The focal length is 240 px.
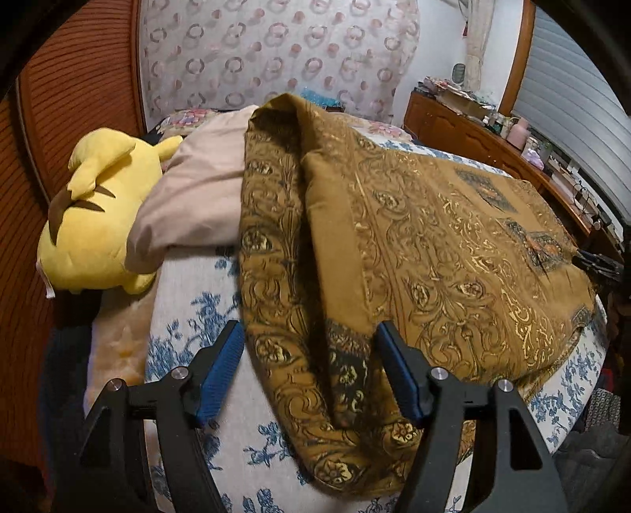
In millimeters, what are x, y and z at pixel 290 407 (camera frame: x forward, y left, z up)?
(104, 9, -68)

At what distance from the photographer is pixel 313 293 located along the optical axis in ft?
0.468

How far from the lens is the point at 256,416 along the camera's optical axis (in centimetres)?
10.6

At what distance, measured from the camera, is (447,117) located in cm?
140.2

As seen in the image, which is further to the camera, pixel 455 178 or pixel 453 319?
pixel 455 178

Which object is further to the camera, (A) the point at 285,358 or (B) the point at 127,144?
(B) the point at 127,144

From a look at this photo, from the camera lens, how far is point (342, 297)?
0.404ft

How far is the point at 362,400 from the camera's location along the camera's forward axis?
0.103 m

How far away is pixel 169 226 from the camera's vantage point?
0.151 meters

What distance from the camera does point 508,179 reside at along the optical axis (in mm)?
356

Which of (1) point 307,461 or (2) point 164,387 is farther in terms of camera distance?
(1) point 307,461

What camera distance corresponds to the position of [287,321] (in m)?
0.132

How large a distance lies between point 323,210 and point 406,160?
0.215m

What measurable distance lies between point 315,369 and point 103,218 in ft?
1.304

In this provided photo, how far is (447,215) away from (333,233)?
12.5 cm

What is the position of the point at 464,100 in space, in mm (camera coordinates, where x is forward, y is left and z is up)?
(1196, -1133, 1213)
